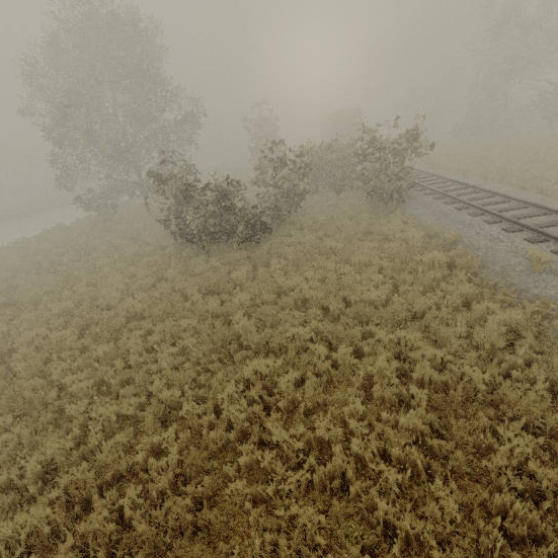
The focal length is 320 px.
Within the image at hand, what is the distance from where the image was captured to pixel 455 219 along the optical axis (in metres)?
12.6

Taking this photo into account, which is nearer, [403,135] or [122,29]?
[403,135]

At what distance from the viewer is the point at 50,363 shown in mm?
8658

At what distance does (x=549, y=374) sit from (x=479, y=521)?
3053 millimetres

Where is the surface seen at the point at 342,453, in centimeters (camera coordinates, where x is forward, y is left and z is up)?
(515, -99, -269)

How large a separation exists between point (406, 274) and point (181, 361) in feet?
21.5

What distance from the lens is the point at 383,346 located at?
7234 mm

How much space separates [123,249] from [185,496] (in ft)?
50.2

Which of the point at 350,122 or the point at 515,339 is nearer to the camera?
the point at 515,339

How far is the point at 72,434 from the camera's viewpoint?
632cm

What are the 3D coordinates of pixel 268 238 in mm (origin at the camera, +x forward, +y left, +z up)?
(15488, 493, 1976)

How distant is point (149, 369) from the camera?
800 centimetres

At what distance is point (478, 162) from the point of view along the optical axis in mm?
22442

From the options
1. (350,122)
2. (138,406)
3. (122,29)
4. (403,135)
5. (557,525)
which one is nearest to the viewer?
(557,525)

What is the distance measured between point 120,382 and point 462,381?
23.6 ft

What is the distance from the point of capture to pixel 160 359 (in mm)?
8076

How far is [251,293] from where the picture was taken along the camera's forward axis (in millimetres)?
10339

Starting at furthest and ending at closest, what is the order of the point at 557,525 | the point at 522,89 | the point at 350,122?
the point at 522,89 → the point at 350,122 → the point at 557,525

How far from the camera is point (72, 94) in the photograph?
66.8ft

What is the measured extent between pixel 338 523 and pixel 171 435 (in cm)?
302

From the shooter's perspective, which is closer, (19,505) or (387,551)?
(387,551)

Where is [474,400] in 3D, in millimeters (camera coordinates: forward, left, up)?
(5865, -3435, -2124)
